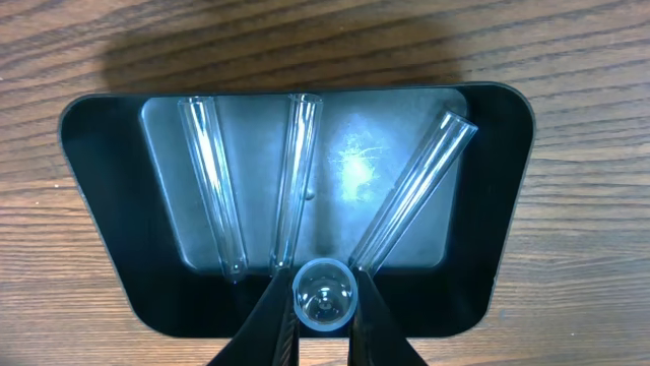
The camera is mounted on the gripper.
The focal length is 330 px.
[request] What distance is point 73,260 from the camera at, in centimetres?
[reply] 21.6 centimetres
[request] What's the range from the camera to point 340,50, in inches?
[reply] 6.0 inches
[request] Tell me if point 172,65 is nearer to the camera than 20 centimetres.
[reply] yes
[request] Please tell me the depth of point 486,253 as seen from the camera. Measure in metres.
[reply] 0.159 metres
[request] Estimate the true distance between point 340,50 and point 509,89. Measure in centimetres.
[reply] 7.3 centimetres
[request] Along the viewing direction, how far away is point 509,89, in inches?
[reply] 4.7 inches
